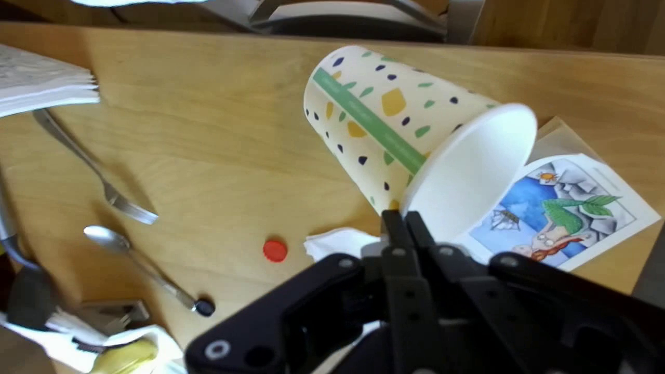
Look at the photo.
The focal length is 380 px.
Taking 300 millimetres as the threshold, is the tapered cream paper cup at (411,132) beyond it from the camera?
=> nope
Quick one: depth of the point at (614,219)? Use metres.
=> The range from the camera to the point at (614,219) is 0.348 metres.
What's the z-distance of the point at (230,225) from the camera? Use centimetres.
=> In camera coordinates, the point at (230,225) has a depth of 49.6 centimetres.
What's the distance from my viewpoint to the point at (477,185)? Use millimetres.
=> The point at (477,185) lies at roughly 210 millimetres from the camera.
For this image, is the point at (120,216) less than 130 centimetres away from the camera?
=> yep
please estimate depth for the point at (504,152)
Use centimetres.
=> Seen from the camera, the point at (504,152) lies at a depth of 19.5 centimetres.
